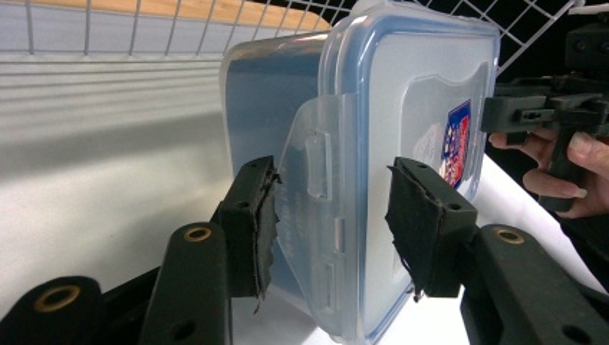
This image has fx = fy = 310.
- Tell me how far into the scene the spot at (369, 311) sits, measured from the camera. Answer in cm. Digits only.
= 11.6
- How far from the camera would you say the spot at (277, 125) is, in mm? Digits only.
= 105
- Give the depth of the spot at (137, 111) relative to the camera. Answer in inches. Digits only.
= 7.0
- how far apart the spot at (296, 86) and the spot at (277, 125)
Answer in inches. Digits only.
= 0.6
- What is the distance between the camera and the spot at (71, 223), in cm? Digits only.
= 12.6
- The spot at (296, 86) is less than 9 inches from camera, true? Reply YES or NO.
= YES
